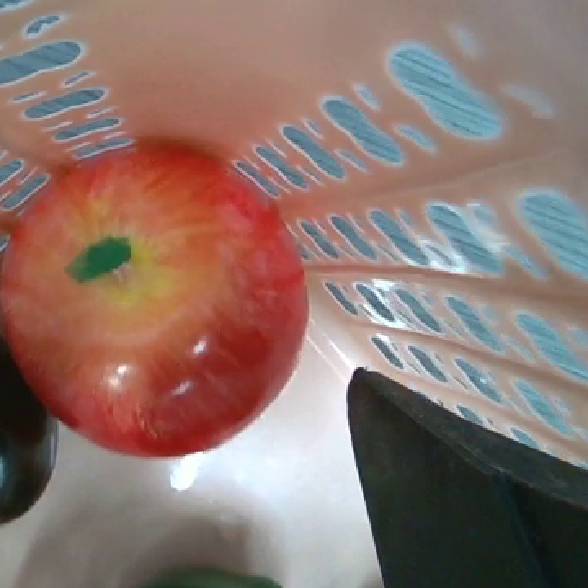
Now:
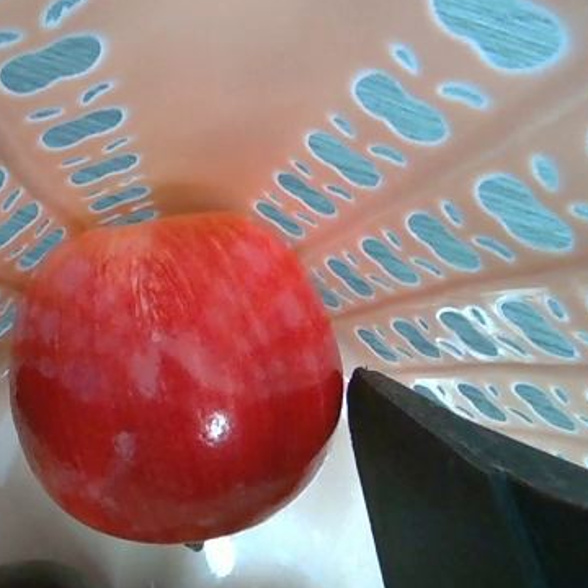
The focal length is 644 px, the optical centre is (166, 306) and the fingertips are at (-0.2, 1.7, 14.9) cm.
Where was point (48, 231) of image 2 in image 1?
[31, 177]
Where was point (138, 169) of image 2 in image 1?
[120, 127]
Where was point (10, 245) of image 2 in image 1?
out of view
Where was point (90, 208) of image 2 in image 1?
[74, 155]
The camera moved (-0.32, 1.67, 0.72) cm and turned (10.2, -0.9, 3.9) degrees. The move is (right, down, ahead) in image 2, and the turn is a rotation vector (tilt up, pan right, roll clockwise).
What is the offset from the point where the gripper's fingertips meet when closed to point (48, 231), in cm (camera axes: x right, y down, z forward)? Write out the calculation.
In image 1: (31, 177)
Lens distortion: small
Corrected for the turn = (31, 177) rotated by (-10.2, 0.9, -3.9) degrees = (39, 302)
Disparity in y = 302 − 231 = 71 px
Pixels from centre = 302 − 306 = -4 px
Depth = (focal length × move down − pixels from centre × move ahead) / disparity = (644 × 1.67 − (-4) × 0.72) / 71 = (1075.48 − (-2.88)) / 71 = 1078.36 / 71 = 15.2 cm
Right of the camera = (x − centre x) × depth / focal length = (48 − 166) × 15.2 / 644 = -2.8 cm
Down from the camera = (y − centre y) × depth / focal length = (231 − 306) × 15.2 / 644 = -1.8 cm
Offset = (right, down, depth) − fingertips = (-2.8, -1.8, 15.2) − (-0.2, 1.7, 14.9) = (-2.6, -3.5, 0.3) cm
Between the fingers? no
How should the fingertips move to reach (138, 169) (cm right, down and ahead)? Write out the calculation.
In image 1: (120, 127)
Lens distortion: small
Corrected for the turn = (120, 127) rotated by (-10.2, 0.9, -3.9) degrees = (124, 249)
Disparity in y = 249 − 169 = 80 px
Pixels from centre = 249 − 306 = -57 px
Depth = (focal length × move down − pixels from centre × move ahead) / disparity = (644 × 1.67 − (-57) × 0.72) / 80 = (1075.48 − (-41.04)) / 80 = 1116.52 / 80 = 14.0 cm
Right of the camera = (x − centre x) × depth / focal length = (138 − 166) × 14.0 / 644 = -0.6 cm
Down from the camera = (y − centre y) × depth / focal length = (169 − 306) × 14.0 / 644 = -3.0 cm
Offset = (right, down, depth) − fingertips = (-0.6, -3.0, 14.0) − (-0.2, 1.7, 14.9) = (-0.4, -4.7, -0.9) cm
Between the fingers? no
